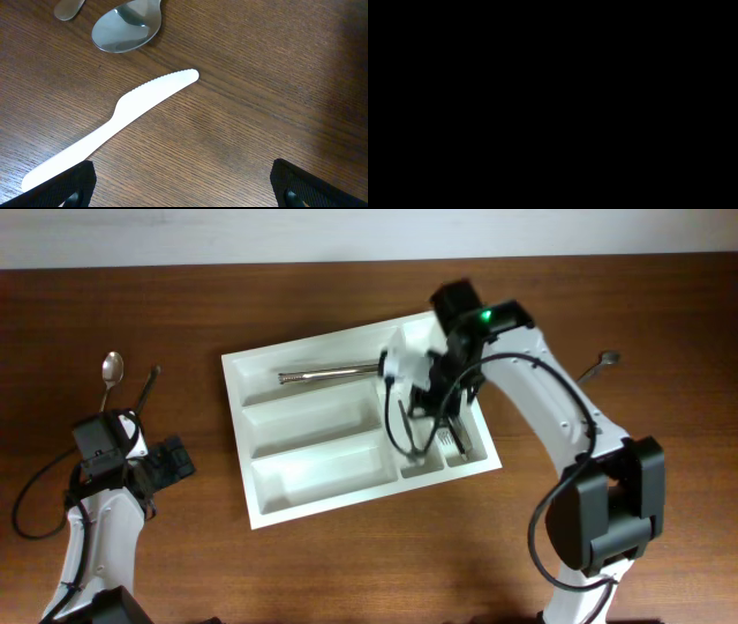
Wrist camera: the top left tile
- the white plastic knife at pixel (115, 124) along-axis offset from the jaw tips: 6.5 centimetres
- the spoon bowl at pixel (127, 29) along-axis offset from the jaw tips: 10.2 centimetres
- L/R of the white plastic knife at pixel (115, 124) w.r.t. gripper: left
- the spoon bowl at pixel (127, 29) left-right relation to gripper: left
